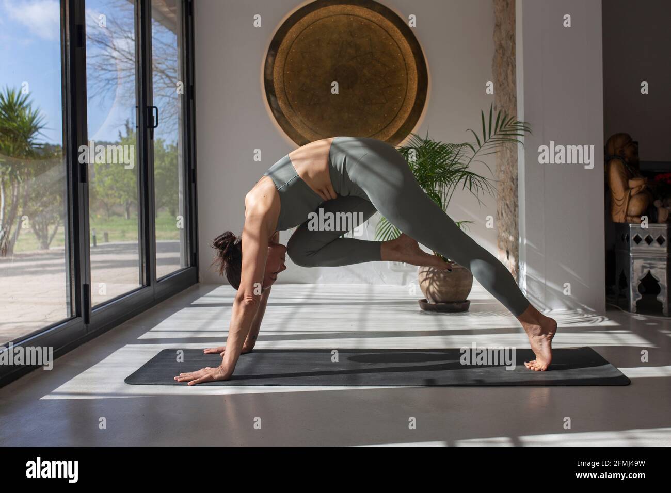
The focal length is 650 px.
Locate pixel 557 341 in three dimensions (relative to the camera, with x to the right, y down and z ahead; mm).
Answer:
(1155, 495, 3391)

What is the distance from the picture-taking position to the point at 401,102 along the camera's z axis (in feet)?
18.2

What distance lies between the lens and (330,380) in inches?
106

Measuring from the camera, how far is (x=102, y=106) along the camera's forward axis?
378 centimetres

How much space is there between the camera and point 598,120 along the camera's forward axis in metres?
4.23

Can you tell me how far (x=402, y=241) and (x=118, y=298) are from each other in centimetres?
197

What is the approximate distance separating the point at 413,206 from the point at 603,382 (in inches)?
40.5

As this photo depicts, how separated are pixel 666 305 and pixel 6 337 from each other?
3673 millimetres

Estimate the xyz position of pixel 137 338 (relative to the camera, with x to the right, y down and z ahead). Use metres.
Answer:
(-1.09, 0.51, 3.60)

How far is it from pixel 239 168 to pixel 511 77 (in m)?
2.42

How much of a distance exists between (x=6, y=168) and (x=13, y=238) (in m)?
0.30

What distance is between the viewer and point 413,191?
2568mm

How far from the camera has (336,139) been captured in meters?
2.72

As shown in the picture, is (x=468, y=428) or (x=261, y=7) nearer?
(x=468, y=428)

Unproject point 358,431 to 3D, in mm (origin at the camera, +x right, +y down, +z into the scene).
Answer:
(75, 595, 2096)

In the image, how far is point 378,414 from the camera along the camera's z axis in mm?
2266

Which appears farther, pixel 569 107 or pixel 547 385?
pixel 569 107

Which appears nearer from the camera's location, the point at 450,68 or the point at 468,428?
the point at 468,428

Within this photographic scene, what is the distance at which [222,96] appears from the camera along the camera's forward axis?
18.8 feet

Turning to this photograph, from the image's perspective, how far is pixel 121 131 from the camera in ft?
13.3

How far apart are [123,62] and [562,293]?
3.21 m
